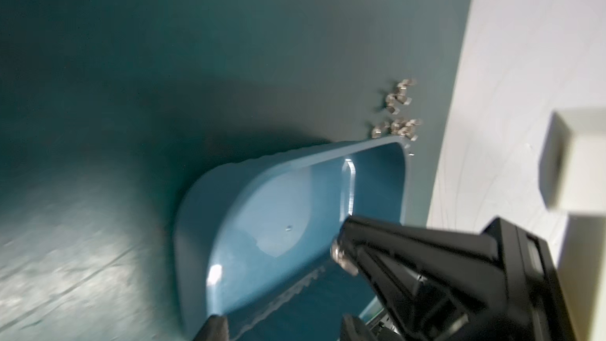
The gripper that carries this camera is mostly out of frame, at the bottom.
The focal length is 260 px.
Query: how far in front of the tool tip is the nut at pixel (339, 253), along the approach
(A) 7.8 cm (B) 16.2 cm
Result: A
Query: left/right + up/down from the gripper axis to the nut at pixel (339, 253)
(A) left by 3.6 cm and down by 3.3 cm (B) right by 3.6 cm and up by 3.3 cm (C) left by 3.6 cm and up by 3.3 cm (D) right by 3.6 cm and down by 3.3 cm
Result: D
